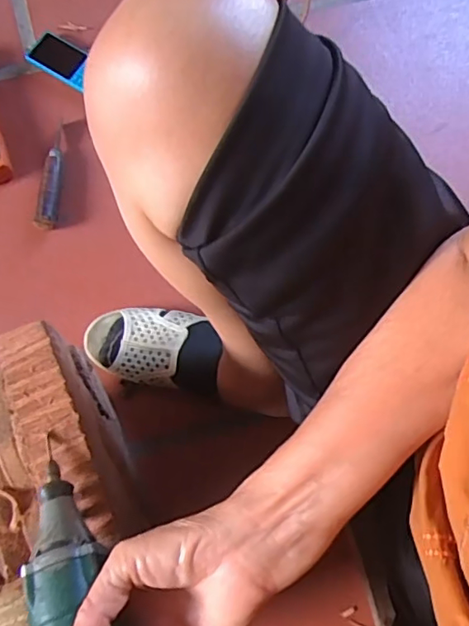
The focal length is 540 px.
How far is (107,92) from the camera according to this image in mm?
241

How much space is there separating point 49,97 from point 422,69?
0.506 m

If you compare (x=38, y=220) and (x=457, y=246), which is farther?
(x=38, y=220)

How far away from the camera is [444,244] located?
1.093 ft

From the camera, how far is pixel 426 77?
0.748 metres

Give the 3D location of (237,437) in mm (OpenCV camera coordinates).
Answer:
(3, 141, 624)

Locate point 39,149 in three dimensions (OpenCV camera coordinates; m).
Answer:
(-0.253, -0.211, 0.683)

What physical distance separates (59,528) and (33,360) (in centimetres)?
12.7

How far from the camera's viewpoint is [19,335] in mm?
407

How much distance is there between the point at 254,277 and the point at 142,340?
0.335 m

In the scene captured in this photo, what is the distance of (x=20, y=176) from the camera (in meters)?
0.672

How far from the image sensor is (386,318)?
327 millimetres

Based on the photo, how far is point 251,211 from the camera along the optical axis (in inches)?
10.13

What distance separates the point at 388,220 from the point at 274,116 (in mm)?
102

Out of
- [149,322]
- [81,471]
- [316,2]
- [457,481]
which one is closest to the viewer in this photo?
[457,481]

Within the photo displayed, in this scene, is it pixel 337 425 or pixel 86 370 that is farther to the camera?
pixel 86 370

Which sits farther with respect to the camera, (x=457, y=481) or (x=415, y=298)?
(x=415, y=298)

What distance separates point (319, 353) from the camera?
341 millimetres

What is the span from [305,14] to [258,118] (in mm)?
620

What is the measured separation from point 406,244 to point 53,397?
267 mm

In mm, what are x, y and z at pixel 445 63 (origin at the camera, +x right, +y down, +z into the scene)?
(287, -341, 752)

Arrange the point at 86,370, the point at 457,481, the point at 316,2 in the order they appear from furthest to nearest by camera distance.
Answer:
the point at 316,2, the point at 86,370, the point at 457,481

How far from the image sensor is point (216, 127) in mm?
234
